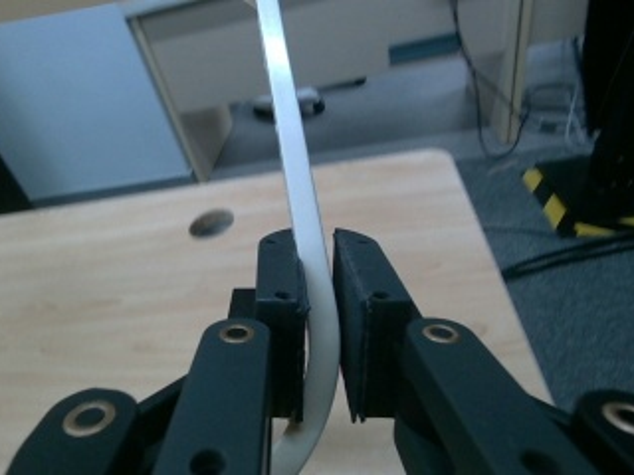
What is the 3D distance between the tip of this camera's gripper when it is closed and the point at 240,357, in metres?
0.051

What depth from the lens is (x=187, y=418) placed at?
2.01 inches

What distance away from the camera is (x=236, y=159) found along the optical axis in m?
1.817

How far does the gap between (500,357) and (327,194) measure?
22.5 cm

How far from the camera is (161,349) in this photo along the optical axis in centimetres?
31.9

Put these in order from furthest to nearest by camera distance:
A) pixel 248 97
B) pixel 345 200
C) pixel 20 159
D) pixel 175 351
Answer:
pixel 20 159 > pixel 248 97 > pixel 345 200 > pixel 175 351

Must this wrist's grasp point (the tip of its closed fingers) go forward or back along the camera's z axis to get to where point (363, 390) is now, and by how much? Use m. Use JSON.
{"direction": "back", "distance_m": 0.032}

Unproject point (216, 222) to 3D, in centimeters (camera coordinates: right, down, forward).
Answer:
(-10.4, -1.5, 43.8)

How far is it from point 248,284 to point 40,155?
5.586ft

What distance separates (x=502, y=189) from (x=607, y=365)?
615 millimetres

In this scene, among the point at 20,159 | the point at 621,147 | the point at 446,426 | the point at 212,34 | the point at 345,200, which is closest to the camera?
the point at 446,426

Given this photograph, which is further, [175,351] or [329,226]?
[329,226]

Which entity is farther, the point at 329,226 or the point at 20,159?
the point at 20,159

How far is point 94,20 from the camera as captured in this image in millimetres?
1304

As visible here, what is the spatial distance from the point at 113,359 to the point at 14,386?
82mm

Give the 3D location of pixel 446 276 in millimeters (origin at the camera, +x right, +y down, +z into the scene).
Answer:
(95, 29, 328)

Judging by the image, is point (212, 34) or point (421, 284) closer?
point (421, 284)

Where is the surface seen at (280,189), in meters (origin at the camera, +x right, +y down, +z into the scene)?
(-0.040, -0.052, 0.463)

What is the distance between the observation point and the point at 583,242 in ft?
3.851

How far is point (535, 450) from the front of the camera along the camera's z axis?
50mm

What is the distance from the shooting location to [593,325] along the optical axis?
98.9 cm

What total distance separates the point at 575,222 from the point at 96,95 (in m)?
1.561

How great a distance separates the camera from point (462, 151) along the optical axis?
5.029 ft

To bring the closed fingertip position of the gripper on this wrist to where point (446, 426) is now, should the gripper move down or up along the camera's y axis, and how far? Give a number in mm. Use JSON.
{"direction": "down", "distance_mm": 18}

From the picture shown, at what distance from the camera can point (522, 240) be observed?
47.49 inches

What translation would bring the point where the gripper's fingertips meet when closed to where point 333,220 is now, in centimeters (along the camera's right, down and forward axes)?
(1.6, -2.2, 29.0)

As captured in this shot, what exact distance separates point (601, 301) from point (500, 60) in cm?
76.7
